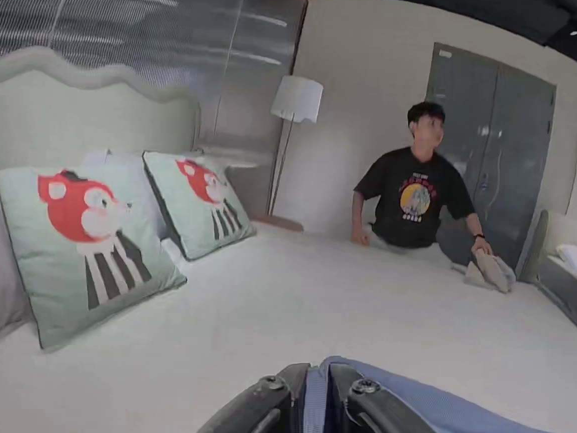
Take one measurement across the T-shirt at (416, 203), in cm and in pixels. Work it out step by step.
Actual size ≈ 51.2 cm
Opposite edges: (380, 156), (437, 229)
Size in pixels = √((437 − 380)² + (229 − 156)²) = 93 px
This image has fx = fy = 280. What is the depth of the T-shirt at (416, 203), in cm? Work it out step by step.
Distance from the camera = focal length × actual size / size in pixels = 280 × 51.2 / 93 = 154.2 cm
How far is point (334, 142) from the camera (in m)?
2.712
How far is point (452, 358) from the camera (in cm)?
59.4
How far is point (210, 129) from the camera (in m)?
1.581
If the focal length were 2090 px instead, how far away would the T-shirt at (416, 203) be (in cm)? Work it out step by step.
Distance from the camera = focal length × actual size / size in pixels = 2090 × 51.2 / 93 = 1150.6 cm
